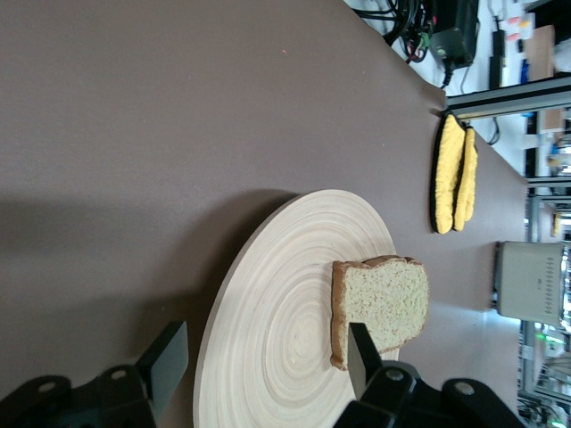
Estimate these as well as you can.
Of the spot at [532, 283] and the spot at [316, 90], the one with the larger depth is the spot at [532, 283].
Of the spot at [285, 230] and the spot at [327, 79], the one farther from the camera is the spot at [327, 79].
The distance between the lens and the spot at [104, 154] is 22 centimetres.
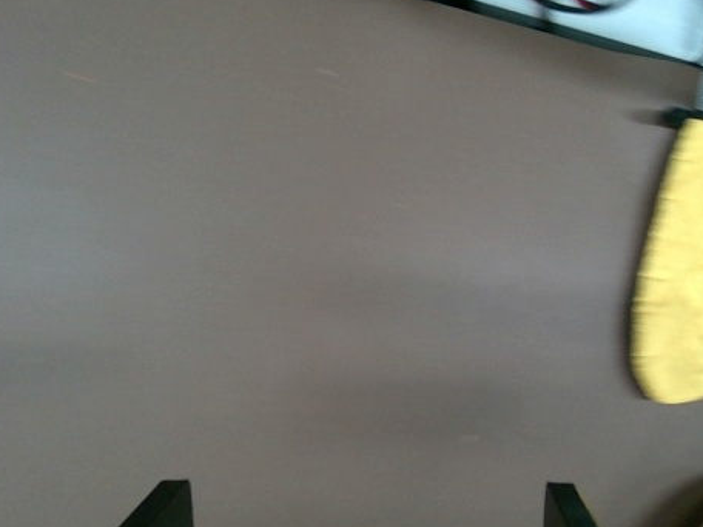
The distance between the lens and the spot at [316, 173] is 42 centimetres.
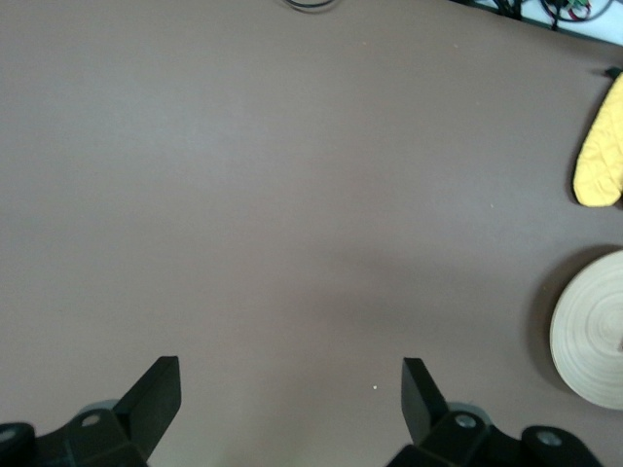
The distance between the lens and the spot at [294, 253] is 66 centimetres.
